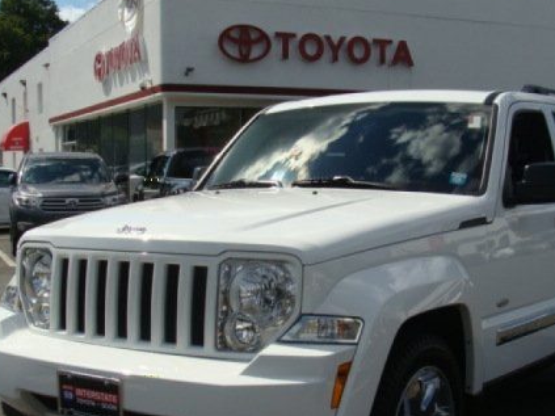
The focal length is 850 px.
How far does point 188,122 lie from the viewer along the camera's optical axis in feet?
76.5

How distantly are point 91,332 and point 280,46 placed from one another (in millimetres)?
20676

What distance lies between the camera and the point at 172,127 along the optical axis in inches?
907

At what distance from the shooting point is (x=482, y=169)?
4315 millimetres

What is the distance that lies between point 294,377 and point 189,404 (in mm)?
395

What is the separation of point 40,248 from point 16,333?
393 millimetres

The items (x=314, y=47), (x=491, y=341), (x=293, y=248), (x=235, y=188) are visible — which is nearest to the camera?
(x=293, y=248)

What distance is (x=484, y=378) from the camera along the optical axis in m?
4.08

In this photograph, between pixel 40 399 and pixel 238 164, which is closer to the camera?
pixel 40 399

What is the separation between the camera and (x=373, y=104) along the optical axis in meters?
4.89

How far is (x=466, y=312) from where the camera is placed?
390cm

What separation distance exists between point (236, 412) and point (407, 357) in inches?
31.3

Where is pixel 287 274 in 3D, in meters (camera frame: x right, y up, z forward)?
(0.04, -0.25, 3.20)

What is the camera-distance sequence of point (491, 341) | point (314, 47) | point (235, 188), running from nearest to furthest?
point (491, 341), point (235, 188), point (314, 47)

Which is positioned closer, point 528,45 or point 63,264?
point 63,264

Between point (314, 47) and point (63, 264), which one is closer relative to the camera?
point (63, 264)

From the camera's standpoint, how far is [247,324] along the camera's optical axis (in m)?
3.21

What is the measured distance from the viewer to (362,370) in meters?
3.13

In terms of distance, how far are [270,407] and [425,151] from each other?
1956mm

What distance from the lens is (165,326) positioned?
3.32 meters

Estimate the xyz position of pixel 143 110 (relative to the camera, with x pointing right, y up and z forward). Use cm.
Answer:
(-401, 291, 2571)

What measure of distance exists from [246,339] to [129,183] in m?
13.0

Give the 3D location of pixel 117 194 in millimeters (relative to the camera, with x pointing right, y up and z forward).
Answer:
(-2810, 229, 15043)
